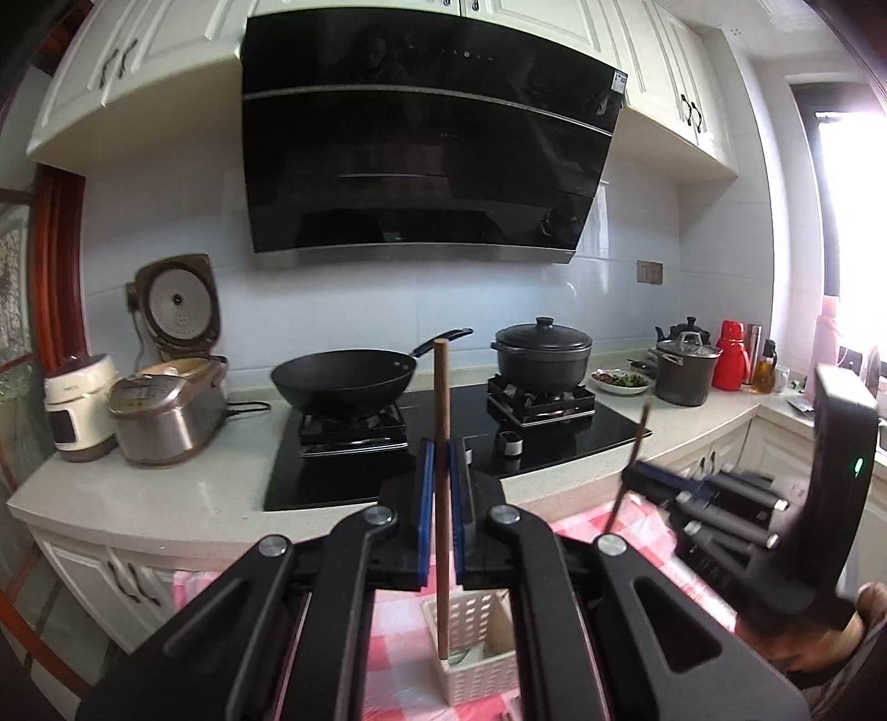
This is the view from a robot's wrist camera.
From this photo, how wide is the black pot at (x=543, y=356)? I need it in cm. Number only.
22.6

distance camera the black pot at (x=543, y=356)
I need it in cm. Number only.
70.8

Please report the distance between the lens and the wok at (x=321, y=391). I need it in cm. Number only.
57.0

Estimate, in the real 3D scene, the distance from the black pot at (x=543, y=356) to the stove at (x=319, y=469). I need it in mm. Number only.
505

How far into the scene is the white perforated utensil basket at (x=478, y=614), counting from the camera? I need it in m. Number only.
0.292

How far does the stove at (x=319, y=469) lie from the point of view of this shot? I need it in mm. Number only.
579

